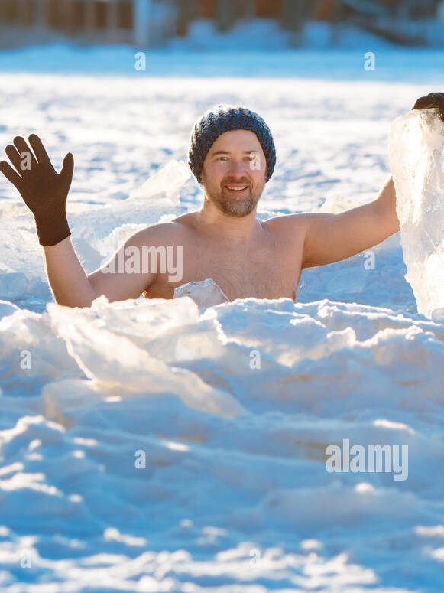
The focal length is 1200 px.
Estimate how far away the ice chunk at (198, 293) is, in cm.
431.6
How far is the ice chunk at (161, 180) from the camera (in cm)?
662.5
